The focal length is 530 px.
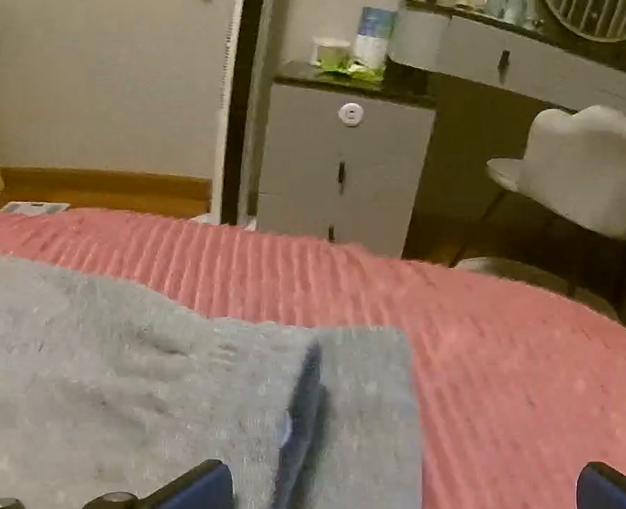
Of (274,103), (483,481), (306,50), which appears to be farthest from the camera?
(306,50)

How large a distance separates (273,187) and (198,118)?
53.0 cm

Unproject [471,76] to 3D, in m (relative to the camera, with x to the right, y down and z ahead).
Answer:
(0.368, -0.446, 1.210)

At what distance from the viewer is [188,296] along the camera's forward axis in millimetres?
367

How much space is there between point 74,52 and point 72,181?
0.467 m

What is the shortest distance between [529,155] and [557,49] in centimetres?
30.1

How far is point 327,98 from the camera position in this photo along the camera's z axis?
126.1cm

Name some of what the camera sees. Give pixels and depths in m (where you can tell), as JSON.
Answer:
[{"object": "grey pants", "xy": [63, 400]}, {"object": "pink ribbed bedspread", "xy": [538, 400], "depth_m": 0.316}, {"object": "pale padded chair", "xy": [616, 174], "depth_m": 1.016}, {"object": "grey drawer cabinet", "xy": [347, 159], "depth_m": 1.315}]

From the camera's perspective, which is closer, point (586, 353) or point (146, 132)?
point (586, 353)

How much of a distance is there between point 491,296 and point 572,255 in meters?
1.284

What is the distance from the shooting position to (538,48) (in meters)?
1.158

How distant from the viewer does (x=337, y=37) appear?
59.34 inches

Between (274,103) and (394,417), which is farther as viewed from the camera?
(274,103)

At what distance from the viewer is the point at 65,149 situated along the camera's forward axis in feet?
5.776

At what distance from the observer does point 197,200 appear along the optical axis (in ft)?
5.849

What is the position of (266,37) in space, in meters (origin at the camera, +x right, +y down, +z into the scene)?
(-0.145, -0.604, 1.392)

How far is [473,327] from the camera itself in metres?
0.381

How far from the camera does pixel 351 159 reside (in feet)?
4.309
